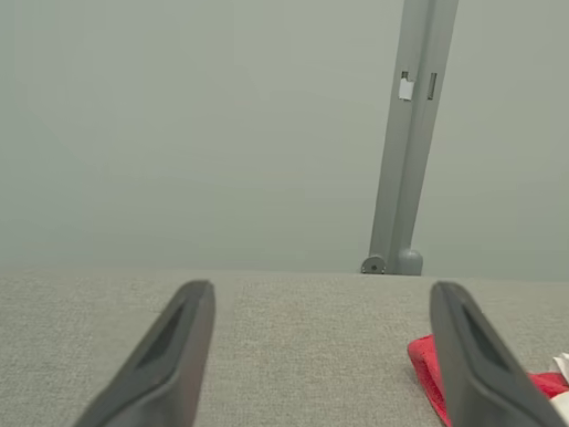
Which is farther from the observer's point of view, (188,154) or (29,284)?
(188,154)

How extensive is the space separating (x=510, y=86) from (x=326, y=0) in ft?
0.894

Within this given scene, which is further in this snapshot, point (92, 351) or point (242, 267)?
point (242, 267)

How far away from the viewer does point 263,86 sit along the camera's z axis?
2.312 feet

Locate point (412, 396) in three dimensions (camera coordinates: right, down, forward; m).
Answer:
(0.078, 0.110, 0.314)

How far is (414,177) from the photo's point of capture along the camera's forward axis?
769 millimetres

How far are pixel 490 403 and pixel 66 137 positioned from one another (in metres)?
0.723

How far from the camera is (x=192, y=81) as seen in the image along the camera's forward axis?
699 mm

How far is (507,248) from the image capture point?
32.40 inches

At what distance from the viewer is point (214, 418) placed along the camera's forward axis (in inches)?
11.45

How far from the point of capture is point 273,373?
0.330 metres

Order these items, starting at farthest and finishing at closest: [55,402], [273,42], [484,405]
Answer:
[273,42] → [55,402] → [484,405]

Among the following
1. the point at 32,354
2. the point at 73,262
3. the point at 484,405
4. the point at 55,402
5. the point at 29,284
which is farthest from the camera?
the point at 73,262

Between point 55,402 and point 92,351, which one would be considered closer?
point 55,402

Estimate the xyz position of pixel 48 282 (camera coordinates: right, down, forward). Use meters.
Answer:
(-0.189, 0.056, 0.434)

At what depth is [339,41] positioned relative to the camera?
2.258 ft

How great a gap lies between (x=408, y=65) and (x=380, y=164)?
13.1 cm

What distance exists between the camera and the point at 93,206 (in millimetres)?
752

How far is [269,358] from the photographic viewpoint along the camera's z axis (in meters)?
0.343

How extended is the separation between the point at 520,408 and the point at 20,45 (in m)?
0.731

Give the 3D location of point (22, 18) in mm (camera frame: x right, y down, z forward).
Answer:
(-307, -228, 663)

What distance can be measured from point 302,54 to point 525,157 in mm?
350

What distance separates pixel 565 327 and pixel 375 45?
428 mm
